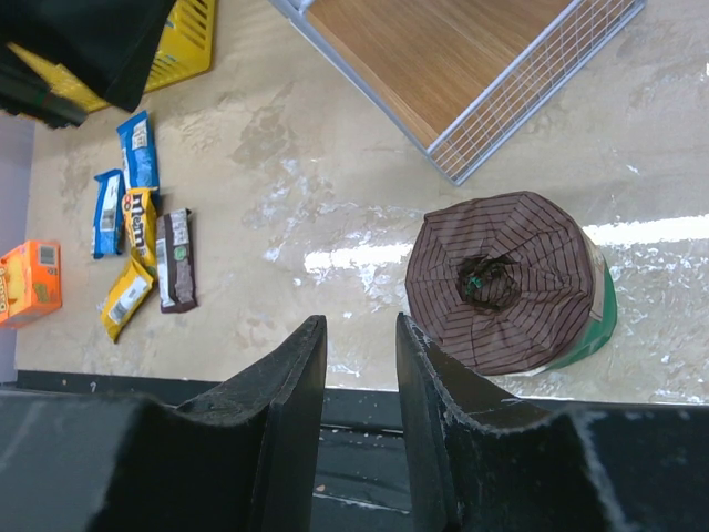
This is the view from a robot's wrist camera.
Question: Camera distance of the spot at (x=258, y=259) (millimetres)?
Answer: 489

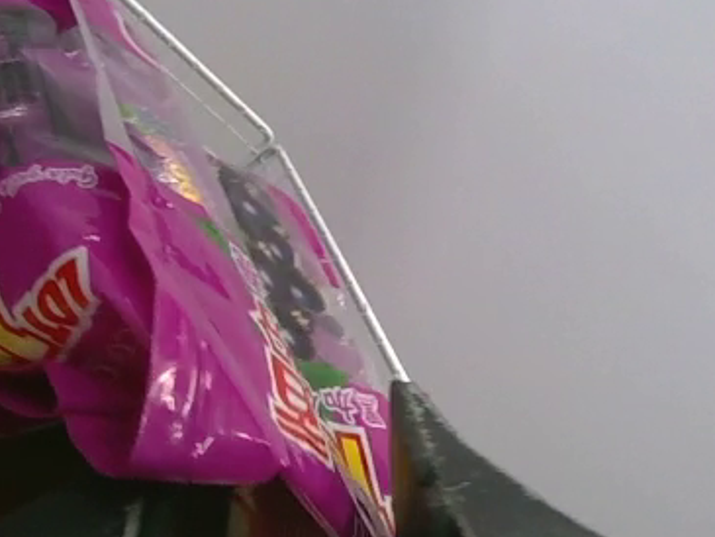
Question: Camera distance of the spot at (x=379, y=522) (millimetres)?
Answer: 122

